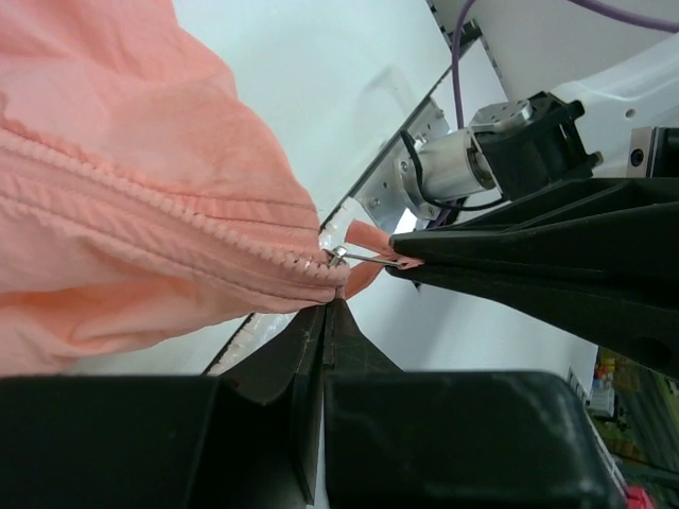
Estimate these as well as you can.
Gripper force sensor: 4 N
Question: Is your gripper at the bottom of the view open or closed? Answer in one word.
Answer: Closed

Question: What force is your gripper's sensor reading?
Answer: The gripper force sensor reads 4 N.

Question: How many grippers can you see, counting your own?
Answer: There are two grippers in view.

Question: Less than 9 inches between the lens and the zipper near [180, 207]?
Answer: yep

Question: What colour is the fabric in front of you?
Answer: The fabric is a peachy pink.

